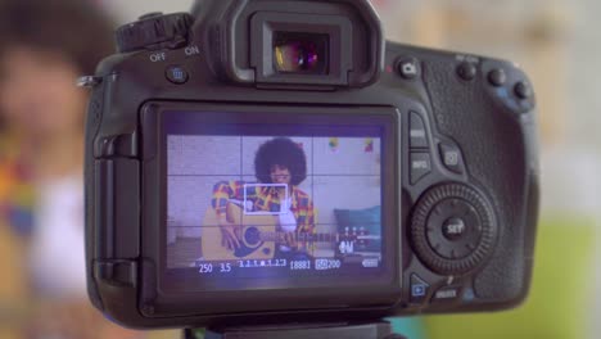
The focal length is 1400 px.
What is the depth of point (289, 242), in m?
0.417
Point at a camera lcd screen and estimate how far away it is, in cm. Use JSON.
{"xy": [271, 202], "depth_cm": 41.6}
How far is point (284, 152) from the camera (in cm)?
41.7
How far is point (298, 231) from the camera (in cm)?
41.8
